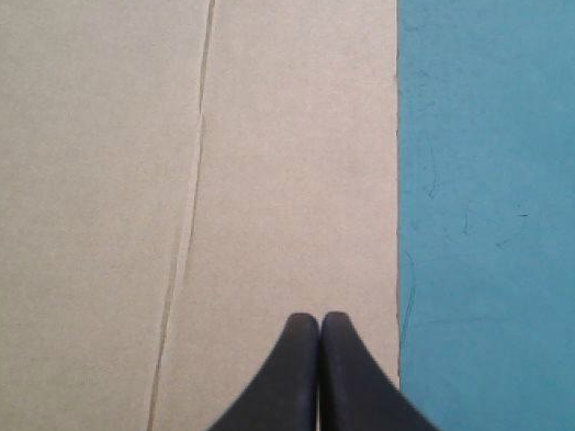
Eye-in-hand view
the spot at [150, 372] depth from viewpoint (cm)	23
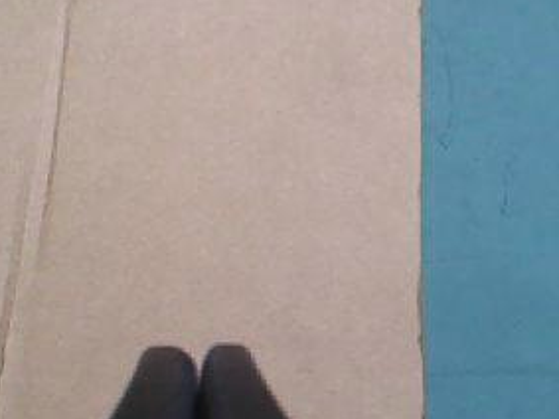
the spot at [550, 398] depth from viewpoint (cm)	24
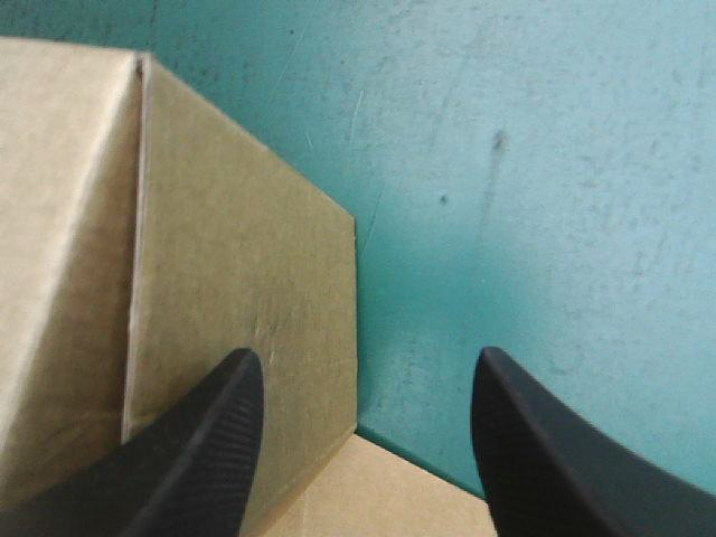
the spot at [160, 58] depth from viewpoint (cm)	30
